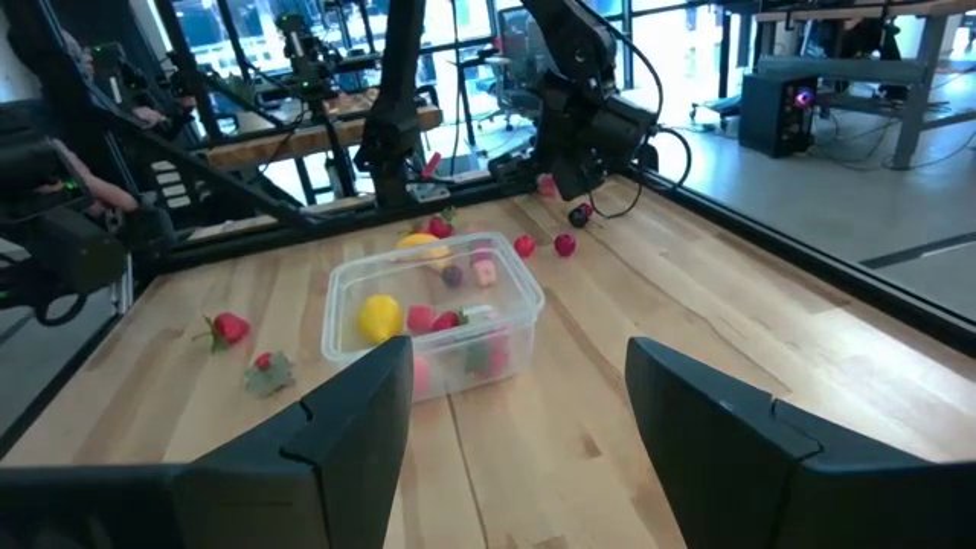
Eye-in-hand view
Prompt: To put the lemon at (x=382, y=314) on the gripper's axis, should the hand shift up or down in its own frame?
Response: Down.

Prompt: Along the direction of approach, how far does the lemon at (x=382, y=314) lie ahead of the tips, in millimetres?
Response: 314 millimetres.

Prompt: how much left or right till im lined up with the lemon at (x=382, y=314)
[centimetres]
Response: 10.6 centimetres left.

